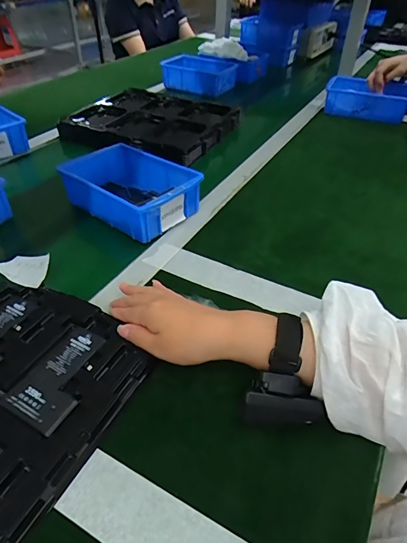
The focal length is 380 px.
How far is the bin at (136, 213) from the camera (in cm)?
57.6
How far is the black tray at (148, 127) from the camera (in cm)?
83.6
